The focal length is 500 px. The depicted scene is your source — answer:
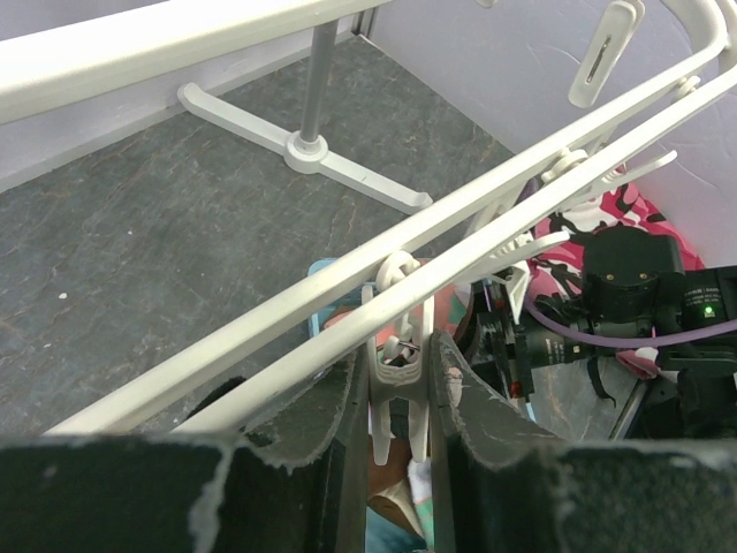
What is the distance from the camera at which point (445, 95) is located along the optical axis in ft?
2.951

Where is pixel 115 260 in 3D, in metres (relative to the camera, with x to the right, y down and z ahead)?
(-0.276, -0.017, 0.567)

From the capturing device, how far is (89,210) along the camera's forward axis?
59.2 centimetres

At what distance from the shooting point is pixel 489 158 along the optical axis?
0.804 m

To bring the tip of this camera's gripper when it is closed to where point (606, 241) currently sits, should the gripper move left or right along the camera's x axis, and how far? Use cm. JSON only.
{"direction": "right", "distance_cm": 16.8}

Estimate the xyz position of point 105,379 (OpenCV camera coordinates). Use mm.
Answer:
(-254, 100, 501)

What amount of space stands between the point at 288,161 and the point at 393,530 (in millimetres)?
474

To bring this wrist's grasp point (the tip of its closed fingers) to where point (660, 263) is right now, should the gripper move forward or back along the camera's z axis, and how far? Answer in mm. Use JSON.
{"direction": "forward", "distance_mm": 187}

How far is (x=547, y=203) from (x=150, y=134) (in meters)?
0.647

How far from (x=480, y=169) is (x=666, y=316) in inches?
18.61

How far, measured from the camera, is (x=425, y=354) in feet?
0.416

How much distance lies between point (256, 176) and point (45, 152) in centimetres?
23.7

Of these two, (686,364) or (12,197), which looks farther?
(12,197)

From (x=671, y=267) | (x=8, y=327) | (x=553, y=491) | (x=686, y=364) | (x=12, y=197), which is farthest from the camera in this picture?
(x=12, y=197)

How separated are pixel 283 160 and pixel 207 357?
0.618 meters

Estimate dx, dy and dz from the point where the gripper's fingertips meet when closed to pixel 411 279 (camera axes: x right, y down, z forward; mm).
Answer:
(1, -18, -28)

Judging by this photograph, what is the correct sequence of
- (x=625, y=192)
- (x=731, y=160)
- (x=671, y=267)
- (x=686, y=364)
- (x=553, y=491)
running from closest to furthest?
(x=553, y=491) < (x=671, y=267) < (x=686, y=364) < (x=731, y=160) < (x=625, y=192)

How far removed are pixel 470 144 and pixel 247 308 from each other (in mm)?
460

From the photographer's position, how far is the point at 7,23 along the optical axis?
1.645 ft

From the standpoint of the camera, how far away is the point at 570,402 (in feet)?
1.973

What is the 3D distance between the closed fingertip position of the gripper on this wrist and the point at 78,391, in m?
0.453

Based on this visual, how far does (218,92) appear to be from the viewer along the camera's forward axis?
2.413ft

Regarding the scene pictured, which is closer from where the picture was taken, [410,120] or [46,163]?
[46,163]

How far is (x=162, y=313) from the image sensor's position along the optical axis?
0.547 m

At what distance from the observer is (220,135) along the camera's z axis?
2.278ft

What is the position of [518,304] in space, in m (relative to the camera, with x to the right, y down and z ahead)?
(0.121, 0.023, 0.391)

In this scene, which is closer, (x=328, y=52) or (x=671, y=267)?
(x=671, y=267)
